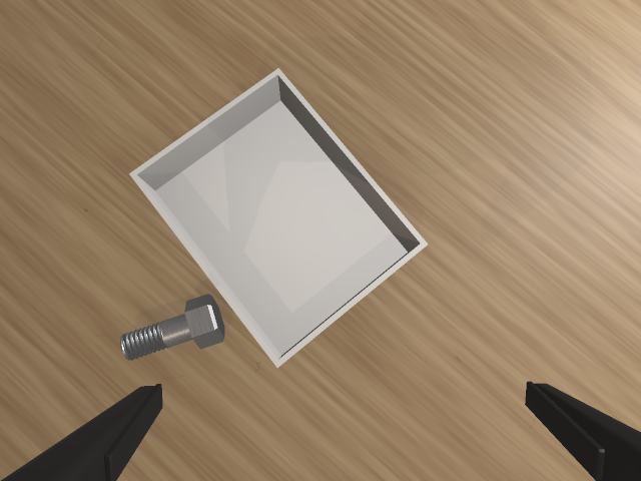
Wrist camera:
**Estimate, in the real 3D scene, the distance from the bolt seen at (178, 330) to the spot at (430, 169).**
I get 5.4 inches.

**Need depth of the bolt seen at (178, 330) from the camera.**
7.4 inches from the camera.

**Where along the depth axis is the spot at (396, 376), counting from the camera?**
It's 7.9 inches away.

